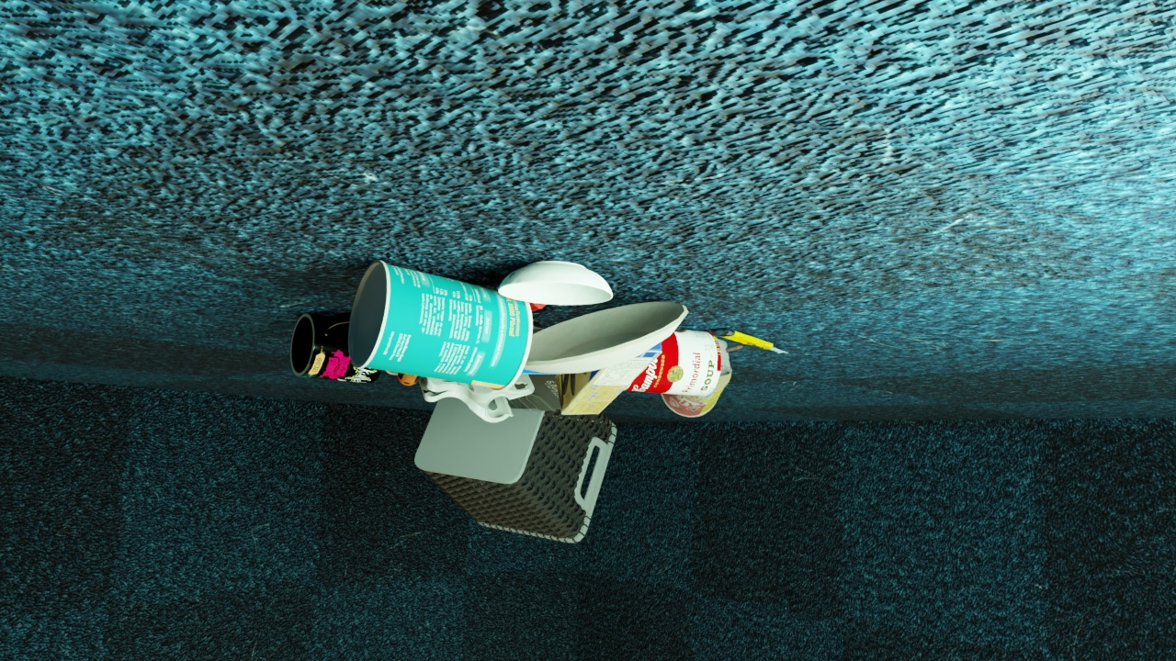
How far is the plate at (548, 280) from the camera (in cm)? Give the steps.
Opposite edges: (497, 288), (610, 286)
Actual size ≈ 10.2 cm
Apparent size = sqrt((610 - 497)^2 + (288 - 286)^2) = 113 px
Focal length ≈ 840 px
Distance from the camera = focal length * actual size / apparent size = 840 * 10.2 / 113 = 75.8 cm
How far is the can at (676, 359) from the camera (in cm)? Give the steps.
Opposite edges: (634, 378), (719, 378)
Actual size ≈ 10.9 cm
Apparent size = 719 - 634 = 85 px
Distance from the camera = focal length * actual size / apparent size = 840 * 10.9 / 85 = 107.7 cm
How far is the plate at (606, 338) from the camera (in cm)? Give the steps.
Opposite edges: (527, 358), (687, 313)
Actual size ≈ 17.0 cm
Apparent size = sqrt((687 - 527)^2 + (358 - 313)^2) = 166 px
Distance from the camera = focal length * actual size / apparent size = 840 * 17.0 / 166 = 86.0 cm
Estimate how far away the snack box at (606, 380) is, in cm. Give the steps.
Opposite edges: (560, 385), (660, 352)
Actual size ≈ 12.9 cm
Apparent size = sqrt((660 - 560)^2 + (385 - 352)^2) = 105 px
Distance from the camera = focal length * actual size / apparent size = 840 * 12.9 / 105 = 103.2 cm
